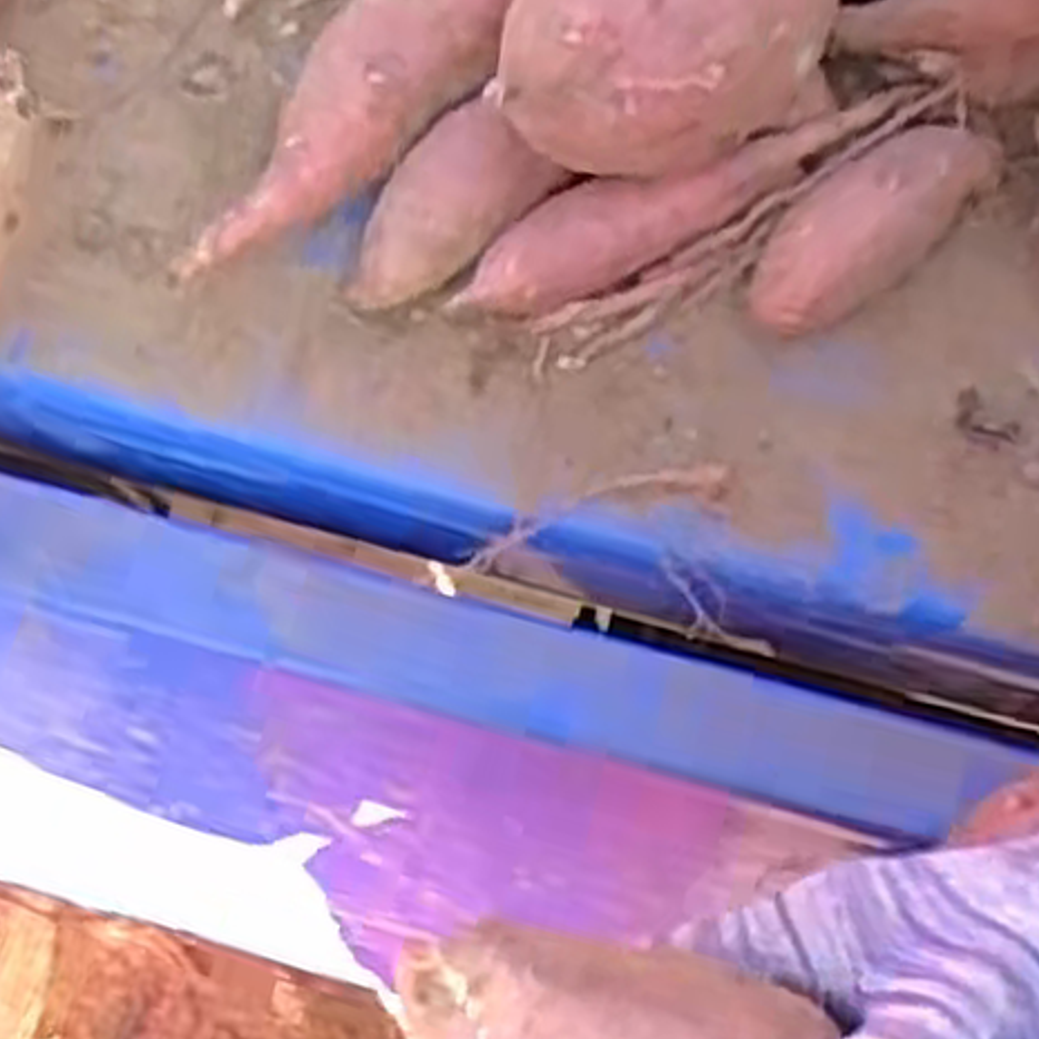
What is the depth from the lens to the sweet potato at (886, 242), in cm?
50.5
